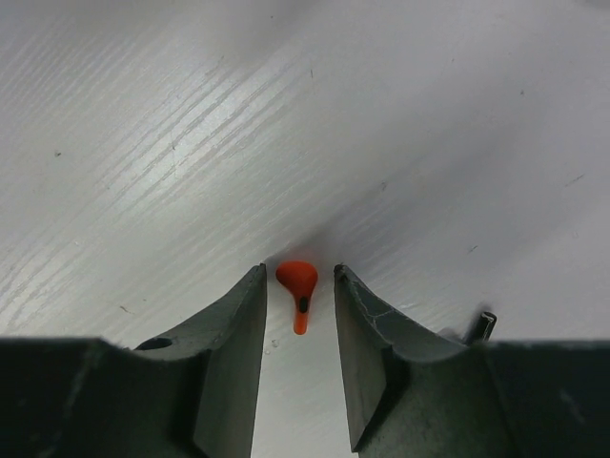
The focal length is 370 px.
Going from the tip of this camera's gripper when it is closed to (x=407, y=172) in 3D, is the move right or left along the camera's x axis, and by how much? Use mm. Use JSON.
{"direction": "right", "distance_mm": 40}

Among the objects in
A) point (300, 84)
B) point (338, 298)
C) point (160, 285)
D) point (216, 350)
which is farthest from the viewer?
point (160, 285)

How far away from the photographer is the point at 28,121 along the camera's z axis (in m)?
0.142

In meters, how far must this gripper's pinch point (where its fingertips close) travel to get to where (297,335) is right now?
0.030

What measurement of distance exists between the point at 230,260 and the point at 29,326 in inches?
3.91

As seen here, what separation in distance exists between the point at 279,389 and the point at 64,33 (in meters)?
0.165

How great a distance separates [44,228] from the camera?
0.153m

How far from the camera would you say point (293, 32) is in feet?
0.423

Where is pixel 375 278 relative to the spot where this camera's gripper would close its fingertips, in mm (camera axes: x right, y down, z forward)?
(30, 2, 1)

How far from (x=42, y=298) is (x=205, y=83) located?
117 millimetres

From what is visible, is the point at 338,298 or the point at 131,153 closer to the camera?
the point at 338,298

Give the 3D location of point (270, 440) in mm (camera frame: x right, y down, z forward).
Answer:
(-16, 99, 174)

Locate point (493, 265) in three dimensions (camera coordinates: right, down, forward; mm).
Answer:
(75, 14, 147)

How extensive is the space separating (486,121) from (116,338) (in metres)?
0.175

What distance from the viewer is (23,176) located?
147mm

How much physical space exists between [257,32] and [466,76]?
2.95 inches

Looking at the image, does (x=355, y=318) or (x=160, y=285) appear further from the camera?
(x=160, y=285)

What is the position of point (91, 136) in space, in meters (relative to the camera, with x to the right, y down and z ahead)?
(-0.082, -0.036, 0.142)

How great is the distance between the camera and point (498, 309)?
15.1 cm

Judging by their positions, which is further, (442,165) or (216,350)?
(442,165)

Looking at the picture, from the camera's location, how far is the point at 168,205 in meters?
0.147

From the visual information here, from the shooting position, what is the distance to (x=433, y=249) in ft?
0.480

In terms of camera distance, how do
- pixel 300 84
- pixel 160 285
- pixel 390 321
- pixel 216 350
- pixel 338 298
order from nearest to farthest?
pixel 216 350 → pixel 390 321 → pixel 338 298 → pixel 300 84 → pixel 160 285

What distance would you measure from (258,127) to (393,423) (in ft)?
0.356

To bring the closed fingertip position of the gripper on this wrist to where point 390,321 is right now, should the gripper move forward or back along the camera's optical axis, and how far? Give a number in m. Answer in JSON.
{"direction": "back", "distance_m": 0.060}

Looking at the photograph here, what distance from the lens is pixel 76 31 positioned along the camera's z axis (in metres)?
0.132

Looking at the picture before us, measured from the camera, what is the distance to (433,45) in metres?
0.128
